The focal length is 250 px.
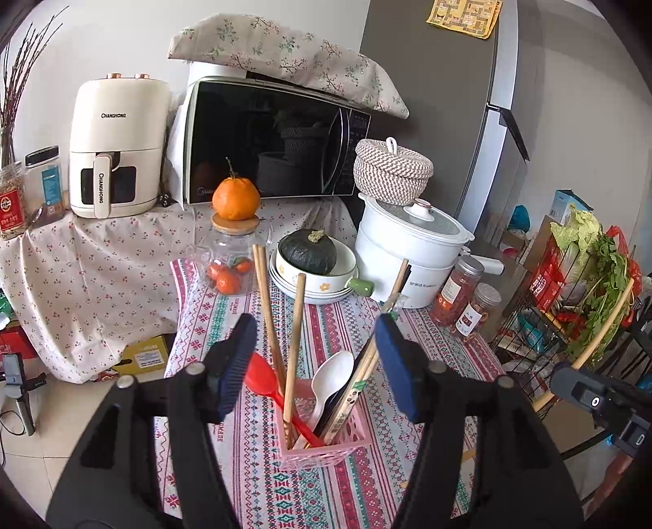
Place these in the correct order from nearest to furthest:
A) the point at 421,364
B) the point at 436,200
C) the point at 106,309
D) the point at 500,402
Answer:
the point at 500,402, the point at 421,364, the point at 106,309, the point at 436,200

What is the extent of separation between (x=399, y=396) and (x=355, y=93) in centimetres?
59.1

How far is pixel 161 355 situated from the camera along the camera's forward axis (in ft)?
1.678

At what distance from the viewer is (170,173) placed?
45.4 cm

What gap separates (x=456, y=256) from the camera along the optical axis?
424 mm

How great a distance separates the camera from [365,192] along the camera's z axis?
0.489 m

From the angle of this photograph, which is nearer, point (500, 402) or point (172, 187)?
point (500, 402)

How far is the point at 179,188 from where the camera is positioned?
45.2 centimetres

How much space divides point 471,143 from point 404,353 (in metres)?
0.687

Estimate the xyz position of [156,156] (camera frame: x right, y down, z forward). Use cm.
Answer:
(-32.9, -20.8, 41.6)

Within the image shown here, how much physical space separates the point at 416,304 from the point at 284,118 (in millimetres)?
465

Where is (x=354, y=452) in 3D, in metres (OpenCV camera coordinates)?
(0.047, 0.232, 0.226)

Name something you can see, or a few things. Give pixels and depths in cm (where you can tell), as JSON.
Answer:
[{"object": "wooden chopstick", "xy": [294, 346]}, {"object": "patterned tablecloth", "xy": [428, 338], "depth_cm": 42.0}, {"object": "white spoon", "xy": [332, 377], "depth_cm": 20.4}, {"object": "red spatula", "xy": [265, 377], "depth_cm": 15.8}, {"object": "pink slotted utensil basket", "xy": [328, 450], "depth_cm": 15.2}]

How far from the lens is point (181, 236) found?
493 mm

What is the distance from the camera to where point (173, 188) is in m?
0.471

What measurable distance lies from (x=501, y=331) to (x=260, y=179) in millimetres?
729

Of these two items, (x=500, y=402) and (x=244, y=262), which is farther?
(x=244, y=262)

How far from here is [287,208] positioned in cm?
63.5
